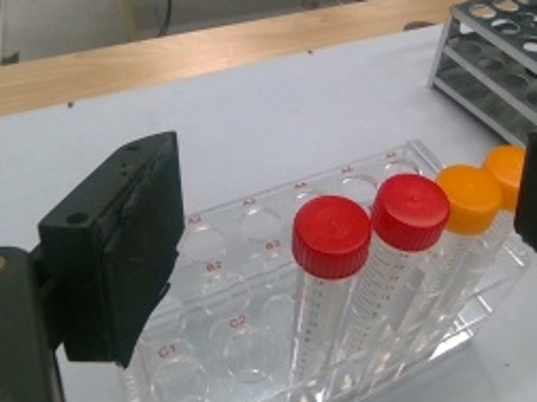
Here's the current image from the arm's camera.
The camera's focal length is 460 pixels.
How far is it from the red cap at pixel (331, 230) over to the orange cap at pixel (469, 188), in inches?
1.9 inches

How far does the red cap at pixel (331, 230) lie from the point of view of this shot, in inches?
4.7 inches

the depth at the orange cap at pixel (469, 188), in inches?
5.5 inches

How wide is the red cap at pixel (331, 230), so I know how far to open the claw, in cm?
2.0 centimetres

